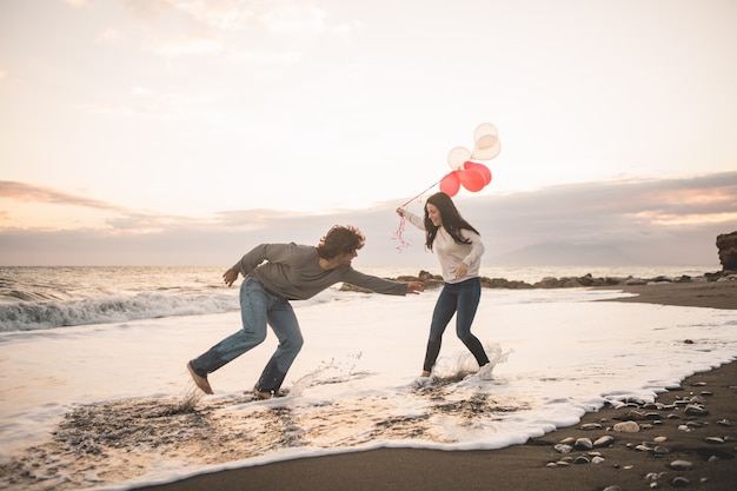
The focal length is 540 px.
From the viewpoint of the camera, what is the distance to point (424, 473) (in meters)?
3.16

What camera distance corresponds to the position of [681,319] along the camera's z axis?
11.0 metres

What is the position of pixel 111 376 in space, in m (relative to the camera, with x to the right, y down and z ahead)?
(-3.31, 1.68, 6.95)

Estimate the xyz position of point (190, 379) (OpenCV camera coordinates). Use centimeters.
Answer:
(-218, 164, 661)

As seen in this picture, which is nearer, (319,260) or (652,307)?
(319,260)

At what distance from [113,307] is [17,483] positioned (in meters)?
14.2

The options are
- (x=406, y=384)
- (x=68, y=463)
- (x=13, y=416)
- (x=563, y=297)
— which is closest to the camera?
(x=68, y=463)

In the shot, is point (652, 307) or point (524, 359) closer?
point (524, 359)

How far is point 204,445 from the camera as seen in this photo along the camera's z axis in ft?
12.8

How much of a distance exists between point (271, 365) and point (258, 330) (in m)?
0.43

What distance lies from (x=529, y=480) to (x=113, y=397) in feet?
14.9

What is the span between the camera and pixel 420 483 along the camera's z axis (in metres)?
3.02

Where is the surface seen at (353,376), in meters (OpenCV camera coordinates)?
(-0.18, 1.60, 6.63)

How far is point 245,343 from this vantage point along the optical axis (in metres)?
5.42

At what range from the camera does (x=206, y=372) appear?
533cm

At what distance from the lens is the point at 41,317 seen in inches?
572

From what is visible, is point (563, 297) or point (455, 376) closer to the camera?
point (455, 376)

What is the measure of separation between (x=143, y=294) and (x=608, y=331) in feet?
48.3

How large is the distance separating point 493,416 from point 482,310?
13.2 m

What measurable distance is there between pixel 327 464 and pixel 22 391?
4499 millimetres

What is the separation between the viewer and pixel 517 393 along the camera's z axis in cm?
519

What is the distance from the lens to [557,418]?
4148 mm

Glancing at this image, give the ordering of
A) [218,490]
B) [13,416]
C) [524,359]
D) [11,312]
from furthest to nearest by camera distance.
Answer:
[11,312], [524,359], [13,416], [218,490]
